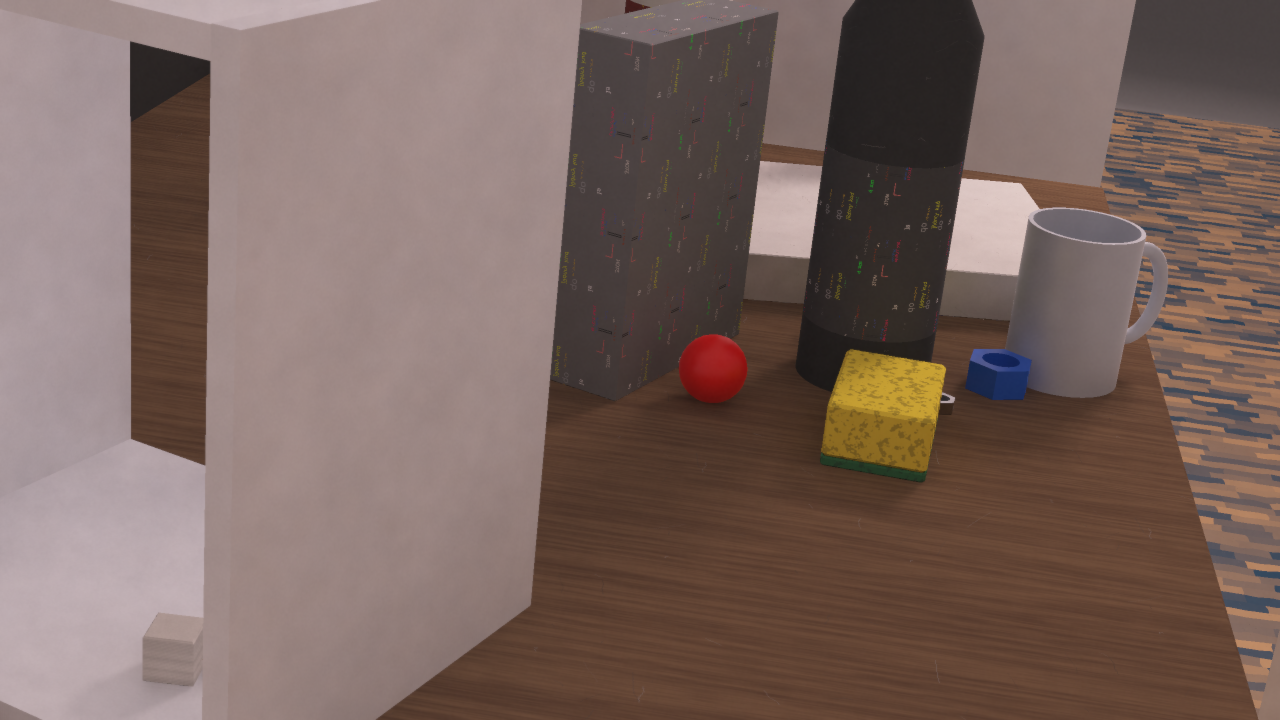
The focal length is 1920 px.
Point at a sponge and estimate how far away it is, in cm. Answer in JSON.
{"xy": [883, 415], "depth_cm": 111.1}
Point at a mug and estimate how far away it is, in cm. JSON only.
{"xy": [1080, 299], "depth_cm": 124.4}
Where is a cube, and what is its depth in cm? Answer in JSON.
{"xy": [173, 650], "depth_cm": 81.6}
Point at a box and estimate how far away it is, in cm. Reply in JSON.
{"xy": [659, 188], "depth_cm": 116.2}
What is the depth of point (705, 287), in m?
1.253
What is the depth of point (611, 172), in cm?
114.3
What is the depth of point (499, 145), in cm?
80.2
